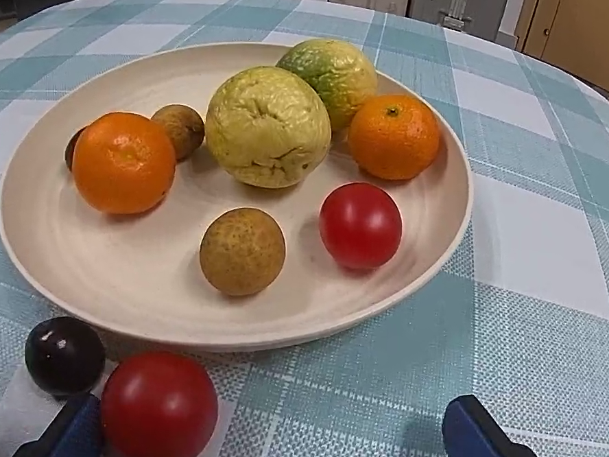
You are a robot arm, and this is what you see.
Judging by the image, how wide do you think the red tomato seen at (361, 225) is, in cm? Just about 2.8 centimeters.
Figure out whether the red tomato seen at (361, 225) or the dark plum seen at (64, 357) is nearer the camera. It looks like the dark plum is nearer.
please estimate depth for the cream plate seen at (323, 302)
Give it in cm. That's 14.0 centimeters.
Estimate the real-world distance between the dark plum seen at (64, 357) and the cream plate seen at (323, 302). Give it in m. I'd say 0.084 meters.
